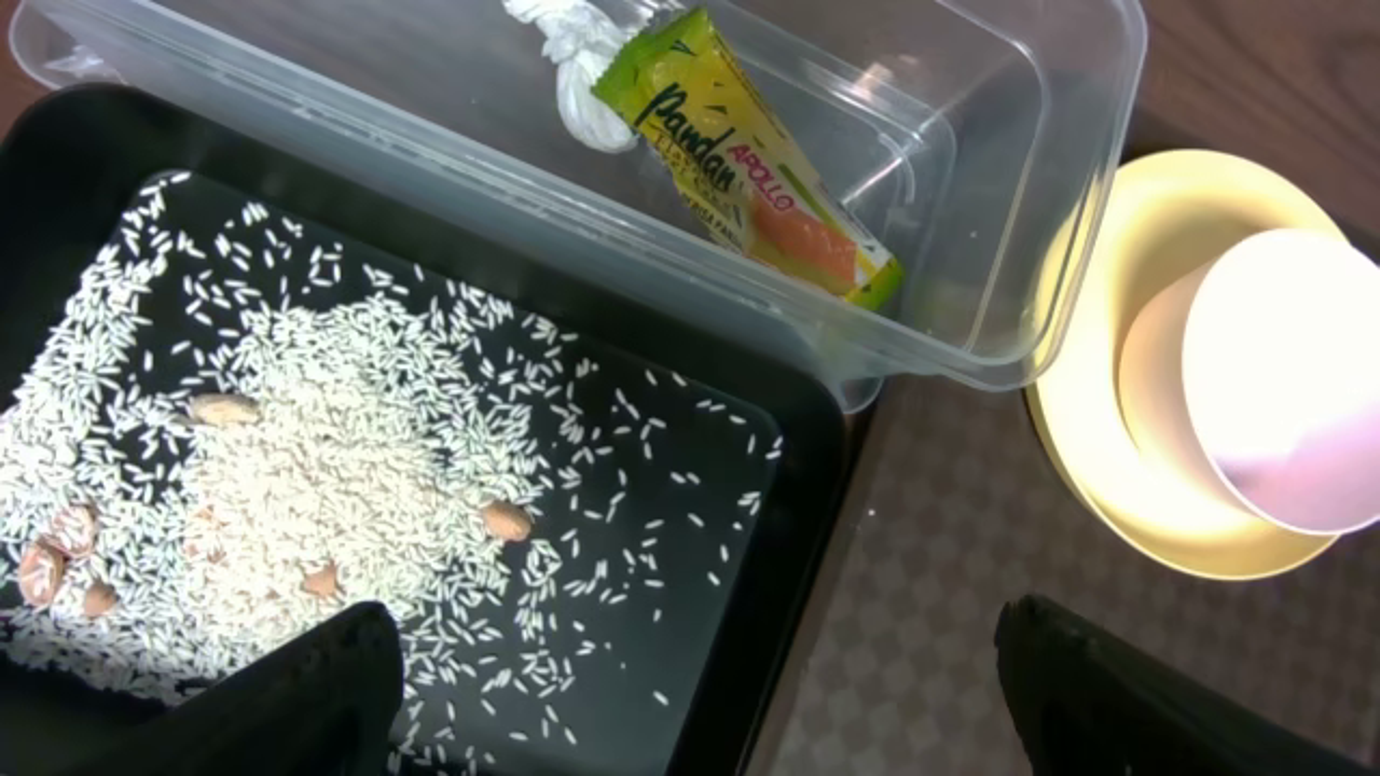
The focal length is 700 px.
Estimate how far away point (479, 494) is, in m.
0.252
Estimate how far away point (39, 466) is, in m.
0.226
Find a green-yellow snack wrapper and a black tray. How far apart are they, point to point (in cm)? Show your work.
Green-yellow snack wrapper: at (678, 89), depth ≈ 23.0 cm
Black tray: at (102, 136), depth ≈ 21.8 cm
Gap in the image plane ≈ 18.2 cm
Depth gap = 23.0 − 21.8 = 1.2 cm
Straight-line distance = √(gap in the image plane² + depth gap²) = √(18.2² + 1.2²) = 18.2 cm
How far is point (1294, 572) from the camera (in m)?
0.319
